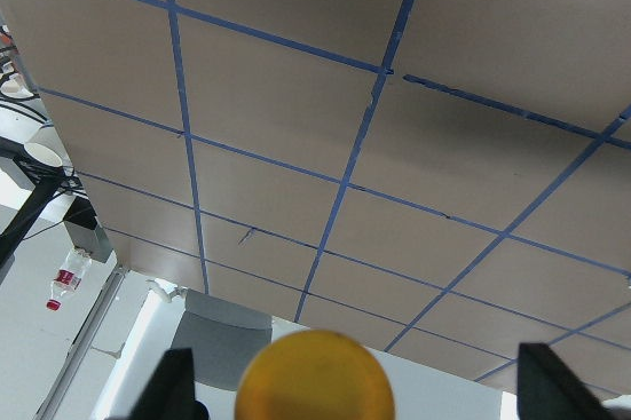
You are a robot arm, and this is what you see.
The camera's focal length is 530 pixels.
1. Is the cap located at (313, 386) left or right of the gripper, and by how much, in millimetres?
left 12 millimetres
